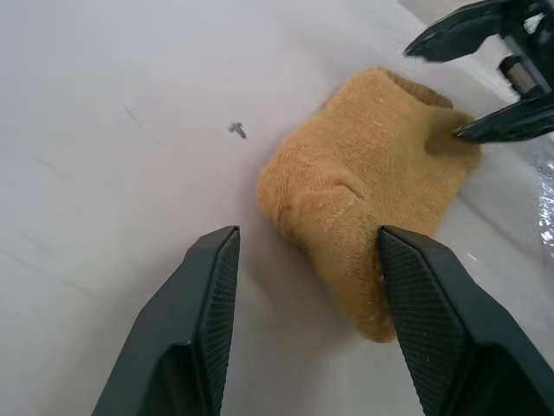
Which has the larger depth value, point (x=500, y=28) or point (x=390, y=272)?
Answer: Point (x=500, y=28)
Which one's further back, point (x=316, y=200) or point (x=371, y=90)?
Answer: Point (x=371, y=90)
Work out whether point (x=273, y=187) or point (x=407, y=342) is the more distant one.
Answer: Point (x=273, y=187)
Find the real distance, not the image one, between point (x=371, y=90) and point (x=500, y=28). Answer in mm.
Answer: 95 millimetres
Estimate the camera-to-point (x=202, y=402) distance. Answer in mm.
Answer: 65 millimetres
